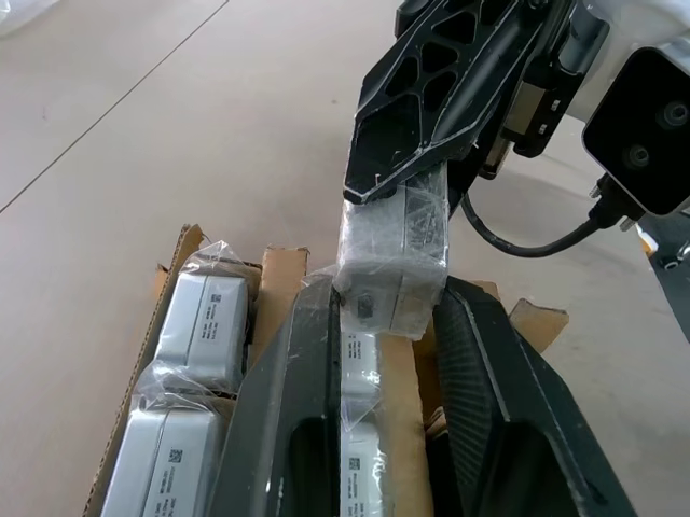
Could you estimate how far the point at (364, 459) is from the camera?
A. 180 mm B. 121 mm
B
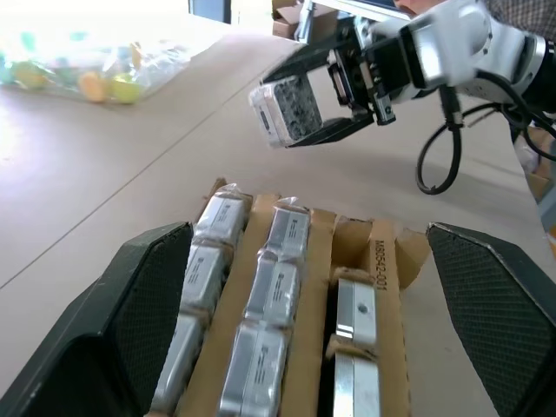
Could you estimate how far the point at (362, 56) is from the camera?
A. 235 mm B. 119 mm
A
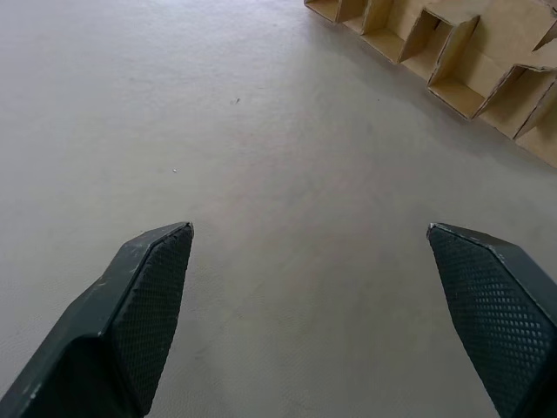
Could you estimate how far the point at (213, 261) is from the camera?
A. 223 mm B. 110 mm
B
